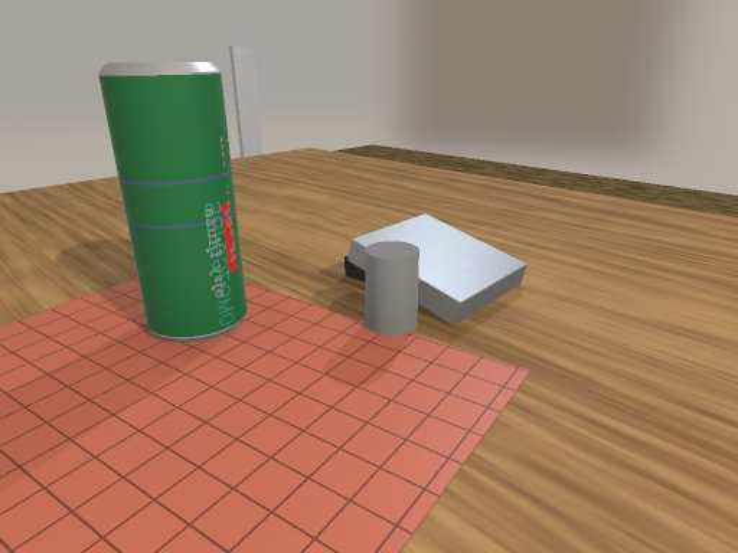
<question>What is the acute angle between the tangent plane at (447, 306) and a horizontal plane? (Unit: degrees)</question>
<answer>89 deg</answer>
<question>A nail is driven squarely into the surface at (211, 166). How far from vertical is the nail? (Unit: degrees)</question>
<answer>90 deg</answer>
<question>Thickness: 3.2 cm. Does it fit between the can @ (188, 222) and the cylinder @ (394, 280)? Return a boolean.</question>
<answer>true</answer>
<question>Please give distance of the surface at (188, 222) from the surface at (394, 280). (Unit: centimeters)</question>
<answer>10.2 cm</answer>
